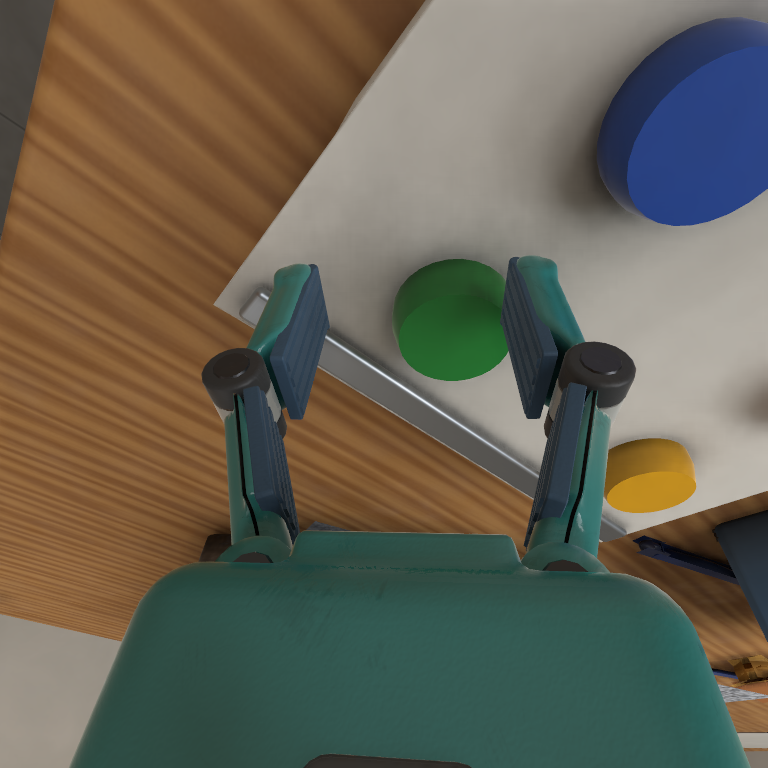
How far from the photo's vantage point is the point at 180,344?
277 millimetres

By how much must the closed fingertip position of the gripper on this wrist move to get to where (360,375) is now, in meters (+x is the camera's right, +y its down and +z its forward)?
(-0.019, 0.017, 0.062)

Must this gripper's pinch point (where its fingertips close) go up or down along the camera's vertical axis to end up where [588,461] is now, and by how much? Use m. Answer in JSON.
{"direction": "down", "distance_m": 0.035}

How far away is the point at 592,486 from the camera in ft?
0.274

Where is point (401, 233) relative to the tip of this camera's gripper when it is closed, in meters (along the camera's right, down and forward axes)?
(-0.003, -0.031, 0.019)

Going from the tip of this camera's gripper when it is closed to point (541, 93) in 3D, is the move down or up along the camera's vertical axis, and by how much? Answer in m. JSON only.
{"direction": "up", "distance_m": 0.059}

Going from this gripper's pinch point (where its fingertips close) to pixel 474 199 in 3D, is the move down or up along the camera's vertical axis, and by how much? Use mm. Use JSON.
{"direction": "up", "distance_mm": 39}

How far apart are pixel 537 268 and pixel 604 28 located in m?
0.060

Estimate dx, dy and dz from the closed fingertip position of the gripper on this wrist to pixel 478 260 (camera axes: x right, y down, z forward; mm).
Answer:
(26, -24, 24)

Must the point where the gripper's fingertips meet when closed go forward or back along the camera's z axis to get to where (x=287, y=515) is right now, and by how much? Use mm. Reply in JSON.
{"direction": "back", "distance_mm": 47}

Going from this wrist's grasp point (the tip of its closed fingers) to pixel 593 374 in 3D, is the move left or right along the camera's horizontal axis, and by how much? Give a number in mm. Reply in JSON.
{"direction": "right", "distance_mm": 36}

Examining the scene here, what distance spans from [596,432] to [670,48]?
98 mm

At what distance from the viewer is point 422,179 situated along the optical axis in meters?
0.140

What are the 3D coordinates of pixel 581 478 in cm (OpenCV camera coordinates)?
(3.5, 1.7, 7.8)

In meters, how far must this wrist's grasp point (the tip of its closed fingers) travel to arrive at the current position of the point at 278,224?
0.061

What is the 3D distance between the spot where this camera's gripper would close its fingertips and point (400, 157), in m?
0.049

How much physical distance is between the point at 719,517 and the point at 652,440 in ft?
0.807

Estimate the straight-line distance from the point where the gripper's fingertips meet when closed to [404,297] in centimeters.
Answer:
2.9

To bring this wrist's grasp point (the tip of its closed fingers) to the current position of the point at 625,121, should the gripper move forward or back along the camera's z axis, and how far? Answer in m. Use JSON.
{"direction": "back", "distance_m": 0.020}

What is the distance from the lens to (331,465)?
1.202ft
